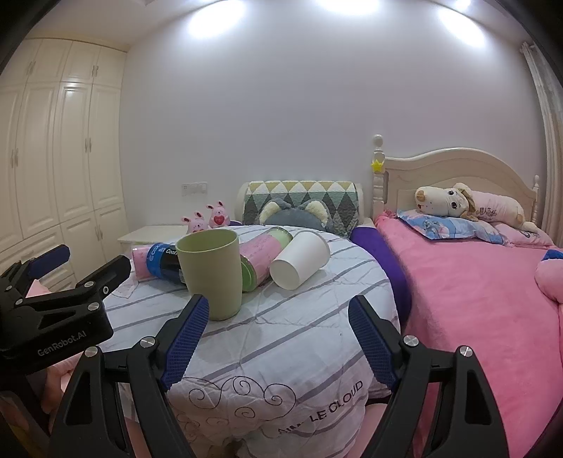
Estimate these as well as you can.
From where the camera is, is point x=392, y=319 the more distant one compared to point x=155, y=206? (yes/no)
No

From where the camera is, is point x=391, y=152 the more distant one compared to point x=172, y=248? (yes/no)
Yes

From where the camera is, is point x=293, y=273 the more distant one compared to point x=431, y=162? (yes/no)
No

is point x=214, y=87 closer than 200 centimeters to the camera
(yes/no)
Yes

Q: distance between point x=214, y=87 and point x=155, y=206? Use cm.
109.6 centimeters

